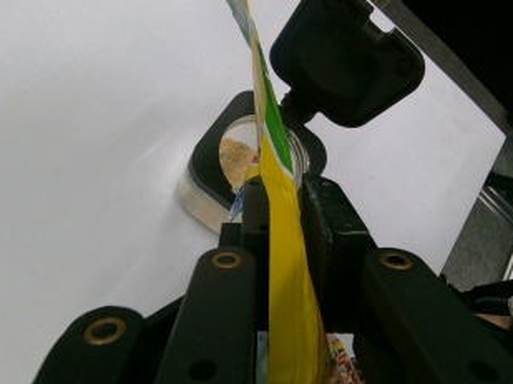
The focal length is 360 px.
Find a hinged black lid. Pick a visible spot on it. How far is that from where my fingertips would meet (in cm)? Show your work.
Where the fingertips would meet: at (285, 220), depth: about 11.2 cm
Hinged black lid: at (349, 65), depth: about 19.3 cm
Ahead = object depth - fingertip depth = 19.3 - 11.2 = 8.1 cm
Right of the fingertips: about 4.2 cm
Down from the fingertips: about -7.8 cm
Distance = sqrt(ahead^2 + right^2 + down^2) = sqrt(8.1^2 + 4.2^2 + (-7.8)^2) = 12.0 cm
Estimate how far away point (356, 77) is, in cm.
19.6
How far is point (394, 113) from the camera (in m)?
0.374
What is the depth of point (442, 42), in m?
1.265
